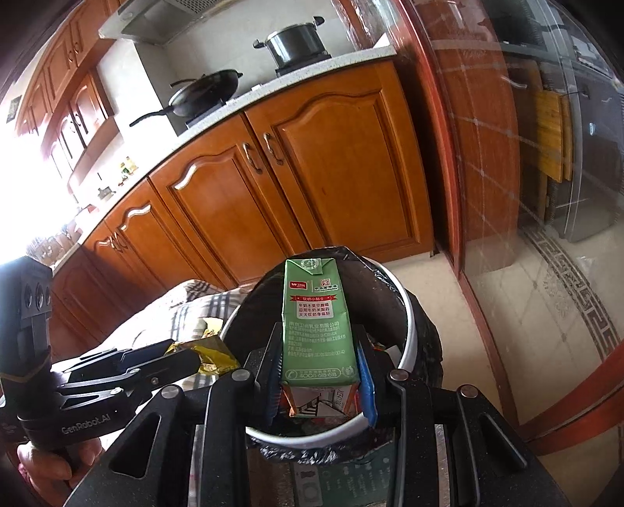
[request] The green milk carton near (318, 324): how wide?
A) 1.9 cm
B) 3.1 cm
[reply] B
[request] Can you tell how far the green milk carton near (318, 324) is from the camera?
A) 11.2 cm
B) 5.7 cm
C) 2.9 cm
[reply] A
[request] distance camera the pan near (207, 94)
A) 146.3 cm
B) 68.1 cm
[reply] B
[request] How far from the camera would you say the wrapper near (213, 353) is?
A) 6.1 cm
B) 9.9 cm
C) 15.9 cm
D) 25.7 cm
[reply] C
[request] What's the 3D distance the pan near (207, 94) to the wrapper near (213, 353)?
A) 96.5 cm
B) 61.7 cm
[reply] A
